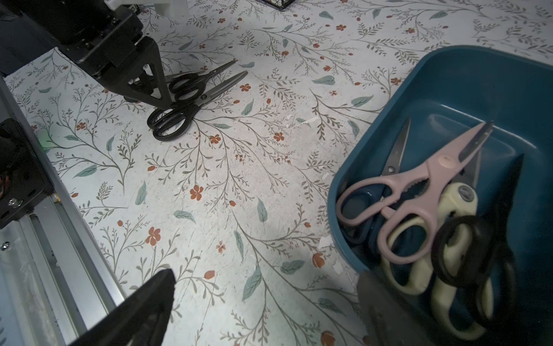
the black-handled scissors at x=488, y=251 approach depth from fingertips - 2.0 inches.
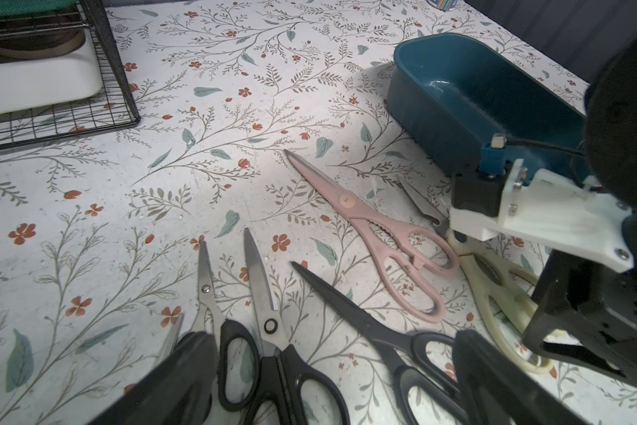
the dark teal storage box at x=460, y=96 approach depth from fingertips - 13.5 inches.
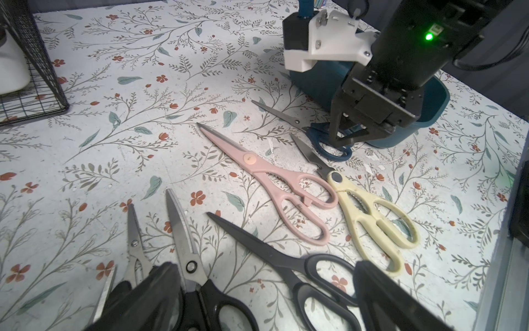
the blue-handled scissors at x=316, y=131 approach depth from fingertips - 8.1 inches.
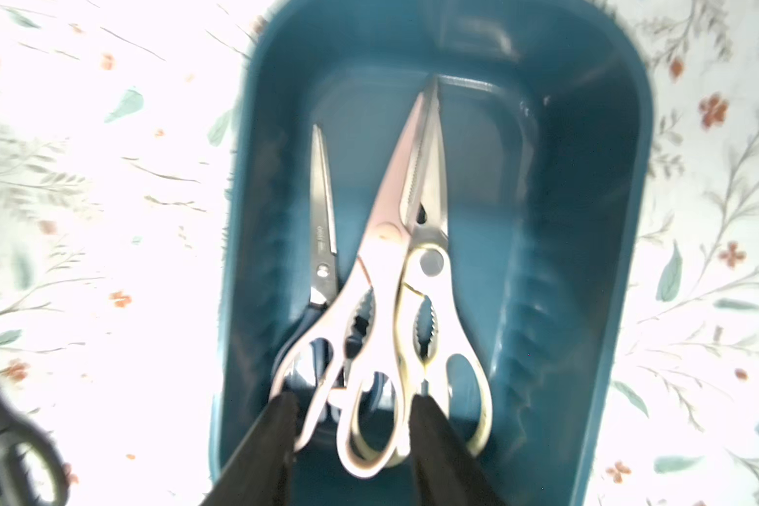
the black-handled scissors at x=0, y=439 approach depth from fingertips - 2.9 inches.
